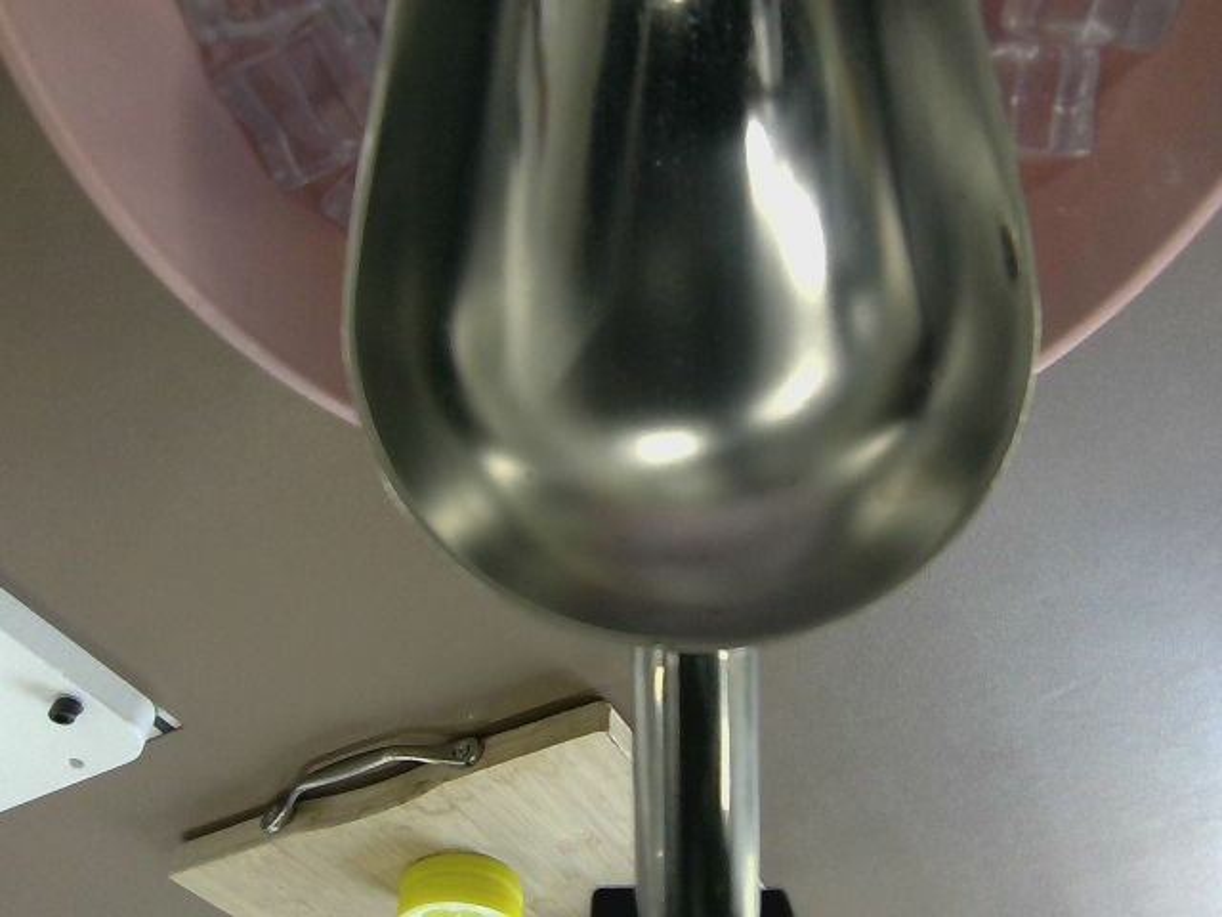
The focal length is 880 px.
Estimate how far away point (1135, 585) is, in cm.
33.9
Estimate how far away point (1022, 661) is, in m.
0.365
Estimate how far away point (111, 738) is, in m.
0.358
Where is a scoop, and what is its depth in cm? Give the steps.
Position in the image: (694, 291)
Edges: (382, 458), (1001, 458)
Apparent size = 1001 - 382 = 619 px
True size ≈ 8.3 cm
Depth = focal length * true size / apparent size = 880 * 8.3 / 619 = 11.8 cm
